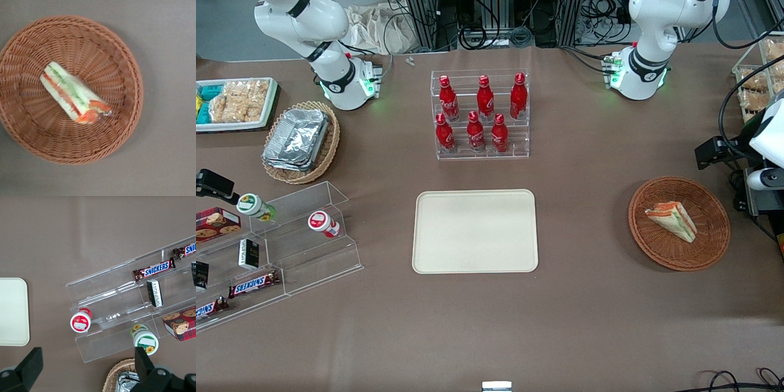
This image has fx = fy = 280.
Quick one: depth of the round reddish-brown basket located at [22, 113]?
Answer:
60.5 cm
Quick check: how far is the sandwich located at [74, 93] from the round reddish-brown basket located at [22, 113]?
Answer:
16.1 cm
Distance of pixel [184, 111] relative to pixel [146, 19]?
Answer:
20.9 cm
